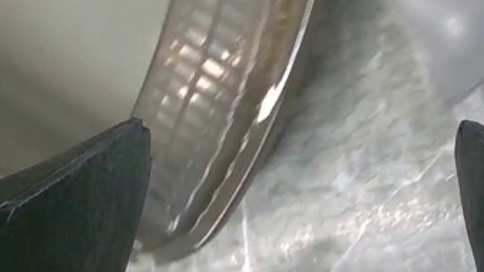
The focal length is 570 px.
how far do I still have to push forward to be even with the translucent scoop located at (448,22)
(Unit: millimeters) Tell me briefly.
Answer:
The translucent scoop located at (448,22) is 139 millimetres ahead.
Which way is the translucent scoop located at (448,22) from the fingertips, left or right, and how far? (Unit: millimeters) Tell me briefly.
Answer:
Looks like 76 millimetres to the right.
